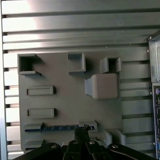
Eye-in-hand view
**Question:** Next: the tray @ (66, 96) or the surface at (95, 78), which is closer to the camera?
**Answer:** The surface at (95, 78) is nearer the lens.

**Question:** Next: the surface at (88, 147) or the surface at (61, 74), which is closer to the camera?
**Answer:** The surface at (88, 147) is nearer the lens.

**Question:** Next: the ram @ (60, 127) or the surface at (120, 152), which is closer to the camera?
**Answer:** The surface at (120, 152) is nearer the lens.

